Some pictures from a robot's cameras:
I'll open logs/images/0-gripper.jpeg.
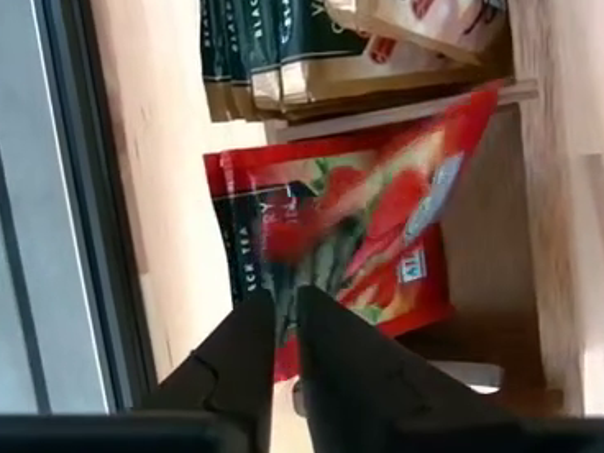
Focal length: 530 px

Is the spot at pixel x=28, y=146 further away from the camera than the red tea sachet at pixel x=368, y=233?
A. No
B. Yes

B

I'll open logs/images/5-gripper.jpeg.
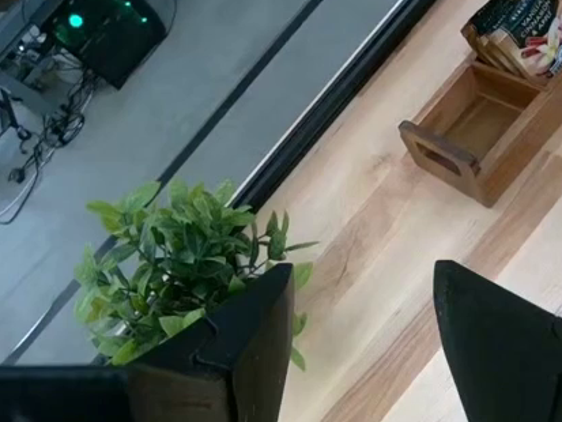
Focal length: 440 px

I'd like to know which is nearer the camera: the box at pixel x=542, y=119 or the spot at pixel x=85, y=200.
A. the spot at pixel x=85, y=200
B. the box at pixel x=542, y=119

B

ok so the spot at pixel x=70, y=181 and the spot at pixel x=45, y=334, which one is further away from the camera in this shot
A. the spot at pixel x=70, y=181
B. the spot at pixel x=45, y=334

A

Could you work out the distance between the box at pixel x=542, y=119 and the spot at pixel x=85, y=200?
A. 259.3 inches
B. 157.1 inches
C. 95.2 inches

C

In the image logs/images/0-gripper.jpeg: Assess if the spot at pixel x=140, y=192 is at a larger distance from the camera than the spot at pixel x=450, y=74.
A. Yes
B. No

A

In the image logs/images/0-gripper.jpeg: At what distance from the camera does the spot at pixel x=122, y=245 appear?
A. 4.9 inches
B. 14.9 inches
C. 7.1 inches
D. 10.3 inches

D

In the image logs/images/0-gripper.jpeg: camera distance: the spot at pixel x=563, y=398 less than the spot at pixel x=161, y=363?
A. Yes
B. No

A

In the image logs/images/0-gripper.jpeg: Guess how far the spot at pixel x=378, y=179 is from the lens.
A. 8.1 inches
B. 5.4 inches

B

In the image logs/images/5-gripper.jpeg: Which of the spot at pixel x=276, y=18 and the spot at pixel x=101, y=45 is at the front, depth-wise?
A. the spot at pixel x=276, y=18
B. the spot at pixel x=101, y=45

A

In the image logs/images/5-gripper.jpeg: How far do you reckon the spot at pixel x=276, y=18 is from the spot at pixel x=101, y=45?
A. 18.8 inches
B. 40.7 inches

B

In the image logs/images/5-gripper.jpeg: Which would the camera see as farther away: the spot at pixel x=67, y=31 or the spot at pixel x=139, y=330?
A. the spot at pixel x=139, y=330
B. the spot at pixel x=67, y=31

B

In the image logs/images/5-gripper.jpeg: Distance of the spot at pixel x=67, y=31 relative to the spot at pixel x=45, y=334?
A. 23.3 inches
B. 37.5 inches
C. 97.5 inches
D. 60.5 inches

D

